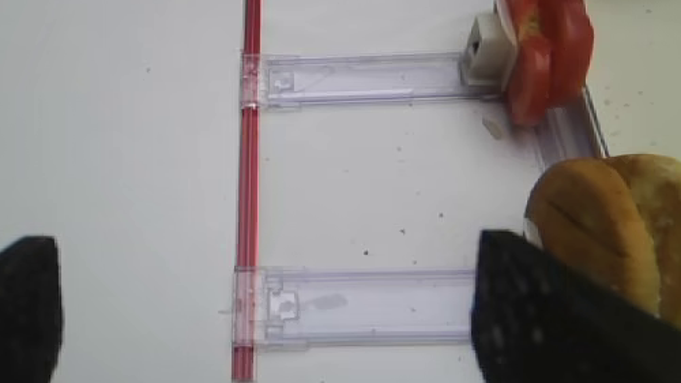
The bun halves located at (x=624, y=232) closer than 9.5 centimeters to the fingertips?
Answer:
No.
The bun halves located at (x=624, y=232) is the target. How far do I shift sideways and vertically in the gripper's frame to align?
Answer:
Right: 13.2 centimeters, then down: 5.6 centimeters.
